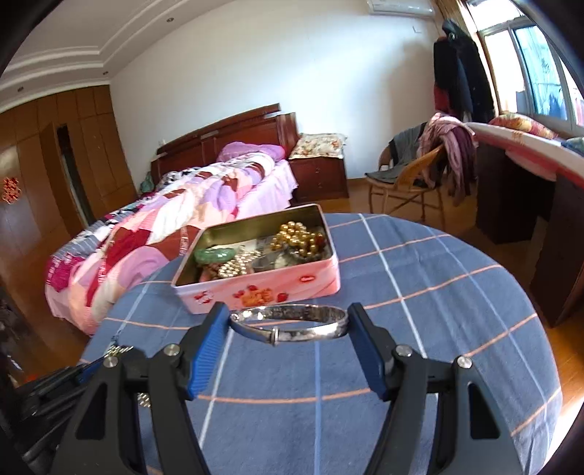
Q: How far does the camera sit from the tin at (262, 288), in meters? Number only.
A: 0.237
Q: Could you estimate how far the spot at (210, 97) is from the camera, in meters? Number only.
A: 2.104
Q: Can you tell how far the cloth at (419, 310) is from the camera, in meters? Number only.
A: 0.184
